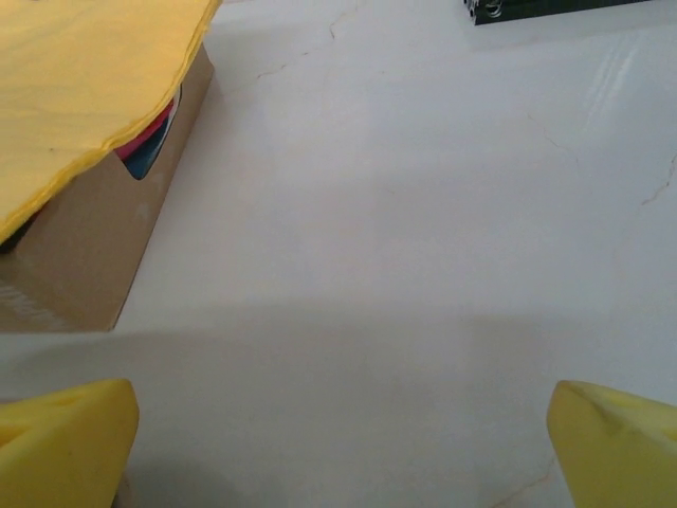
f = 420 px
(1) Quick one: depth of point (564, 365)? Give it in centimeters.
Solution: Its depth is about 14.9 cm.
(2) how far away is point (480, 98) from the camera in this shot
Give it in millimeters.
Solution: The depth is 240 mm.
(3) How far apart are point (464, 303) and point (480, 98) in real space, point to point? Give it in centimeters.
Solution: It comes to 13.6 cm.
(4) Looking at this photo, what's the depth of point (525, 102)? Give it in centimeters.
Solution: That's 23.4 cm.
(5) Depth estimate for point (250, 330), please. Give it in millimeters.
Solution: About 172 mm from the camera.
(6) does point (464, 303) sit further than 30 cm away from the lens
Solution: No.
